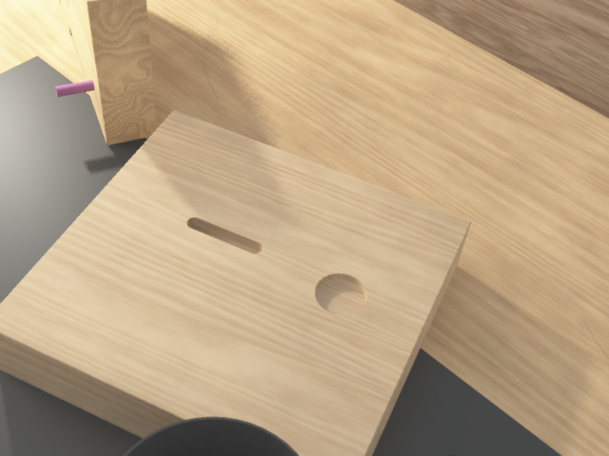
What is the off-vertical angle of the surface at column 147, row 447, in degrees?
about 0°
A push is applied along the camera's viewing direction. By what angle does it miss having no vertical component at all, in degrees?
about 49°
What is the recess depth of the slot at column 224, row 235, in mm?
about 8 mm
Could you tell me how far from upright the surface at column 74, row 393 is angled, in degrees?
about 0°
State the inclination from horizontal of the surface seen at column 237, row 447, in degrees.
about 89°
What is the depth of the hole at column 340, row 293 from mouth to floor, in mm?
about 5 mm
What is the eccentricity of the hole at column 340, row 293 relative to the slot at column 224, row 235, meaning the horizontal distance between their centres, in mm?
about 77 mm
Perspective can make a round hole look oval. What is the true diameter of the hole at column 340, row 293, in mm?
about 29 mm
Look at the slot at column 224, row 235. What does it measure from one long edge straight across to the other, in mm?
about 9 mm
